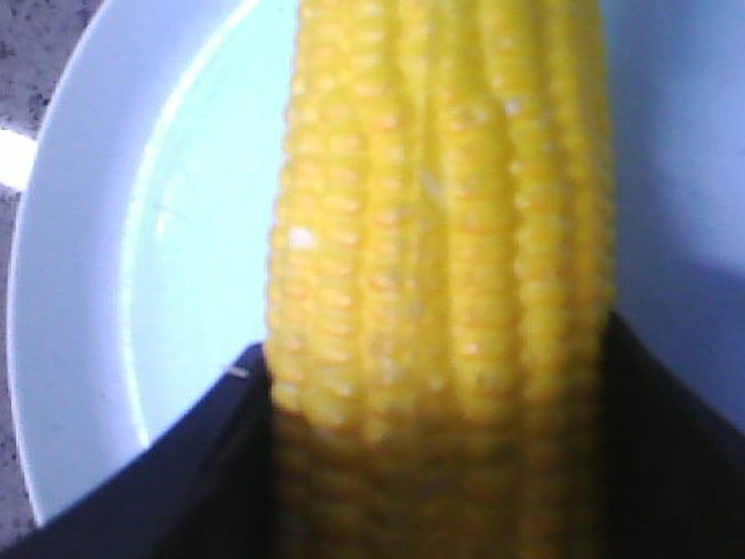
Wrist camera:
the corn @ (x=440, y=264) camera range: 9.4 cm.
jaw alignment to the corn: Left by 0.1 cm and up by 2.9 cm.
